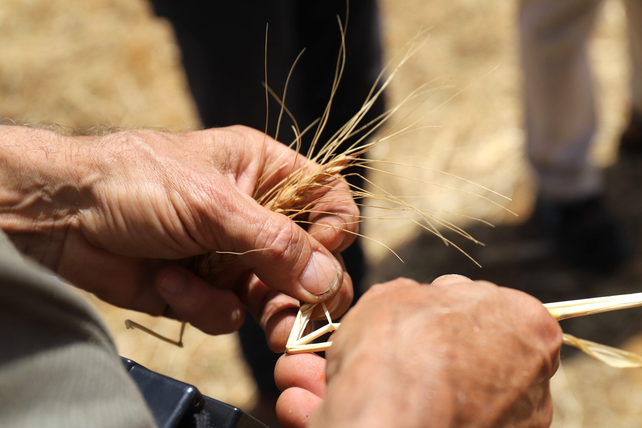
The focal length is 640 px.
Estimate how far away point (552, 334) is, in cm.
31.5
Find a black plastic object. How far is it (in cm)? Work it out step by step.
Location: (185, 402)
Opposite edges: (123, 362), (267, 427)
Apparent span = √((267 − 123)² + (427 − 362)²) = 158 px
True span ≈ 8.5 cm
Depth = focal length × true span / apparent span = 640 × 8.5 / 158 = 34.4 cm
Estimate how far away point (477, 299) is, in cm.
30.6
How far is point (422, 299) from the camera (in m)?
0.305
